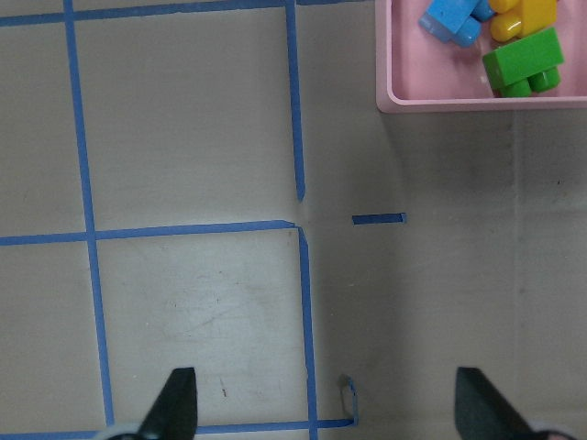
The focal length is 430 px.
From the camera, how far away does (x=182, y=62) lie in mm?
457

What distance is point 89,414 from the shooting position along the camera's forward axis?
0.515m

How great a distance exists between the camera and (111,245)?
0.487 metres

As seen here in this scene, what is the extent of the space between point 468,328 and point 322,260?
0.189 meters

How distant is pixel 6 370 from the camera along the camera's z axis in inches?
20.08

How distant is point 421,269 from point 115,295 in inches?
13.91

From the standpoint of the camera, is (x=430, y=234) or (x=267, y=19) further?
(x=430, y=234)

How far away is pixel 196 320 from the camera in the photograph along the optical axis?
1.637ft

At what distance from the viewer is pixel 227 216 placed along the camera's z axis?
48.2cm

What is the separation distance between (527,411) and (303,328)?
11.47 inches

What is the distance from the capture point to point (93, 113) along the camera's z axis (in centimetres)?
46.6

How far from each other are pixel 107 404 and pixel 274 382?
0.664ft

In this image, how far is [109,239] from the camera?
48.6cm

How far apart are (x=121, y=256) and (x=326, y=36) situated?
0.332m

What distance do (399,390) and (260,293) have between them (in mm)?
203

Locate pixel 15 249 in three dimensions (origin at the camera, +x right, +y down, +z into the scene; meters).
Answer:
(-0.327, 0.035, 0.488)

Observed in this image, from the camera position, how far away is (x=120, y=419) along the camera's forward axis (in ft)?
1.690

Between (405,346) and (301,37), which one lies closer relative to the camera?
(301,37)

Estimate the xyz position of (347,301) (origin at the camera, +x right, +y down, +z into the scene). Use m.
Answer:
(0.053, 0.095, 0.495)

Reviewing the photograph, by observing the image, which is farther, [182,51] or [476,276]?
[476,276]

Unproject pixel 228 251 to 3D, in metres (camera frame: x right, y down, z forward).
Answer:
(-0.082, 0.037, 0.487)
